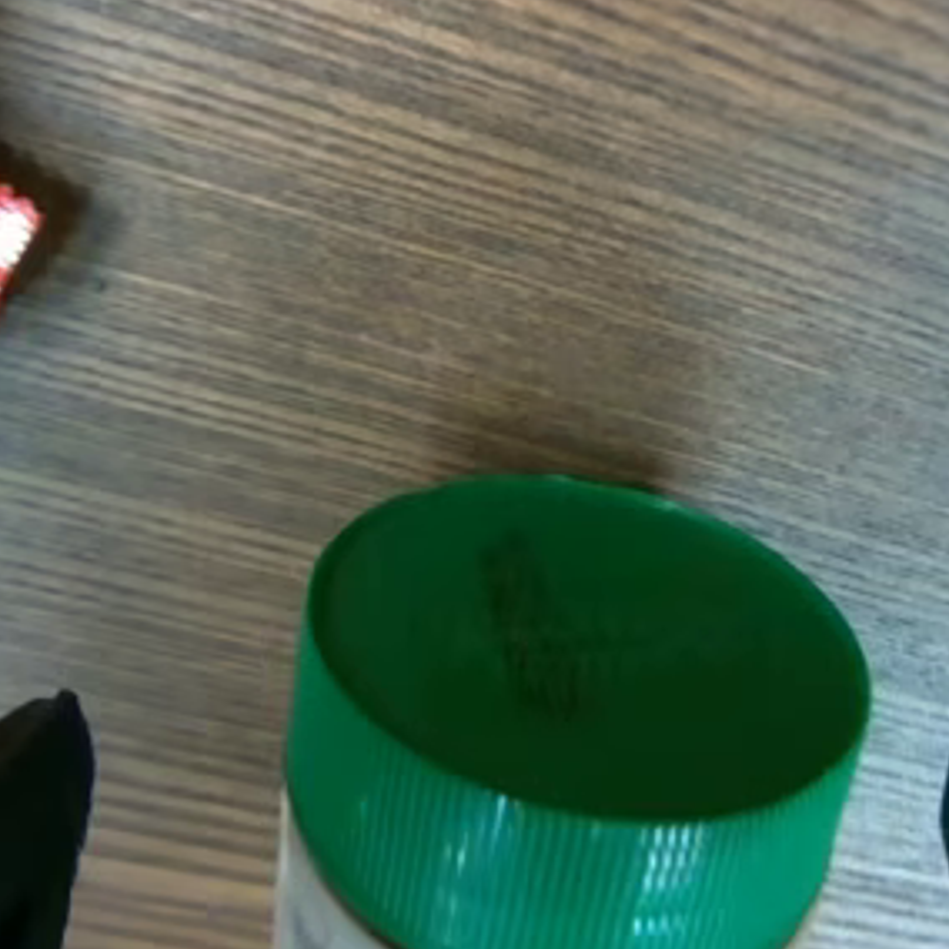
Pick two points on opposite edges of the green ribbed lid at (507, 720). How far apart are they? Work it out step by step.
Real span ~ 6.1 cm
Edge pixels: (292, 720), (863, 720)
Span in pixels = 863 - 292 = 571 px
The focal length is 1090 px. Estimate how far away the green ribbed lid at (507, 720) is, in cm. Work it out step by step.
Depth = focal length * real span / span in pixels = 1090 * 6.1 / 571 = 11.6 cm
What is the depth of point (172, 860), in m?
0.182
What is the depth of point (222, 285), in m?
0.145
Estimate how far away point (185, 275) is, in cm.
14.4
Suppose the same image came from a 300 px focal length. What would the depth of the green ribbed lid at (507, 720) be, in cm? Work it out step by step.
Depth = focal length * real span / span in pixels = 300 * 6.1 / 571 = 3.2 cm
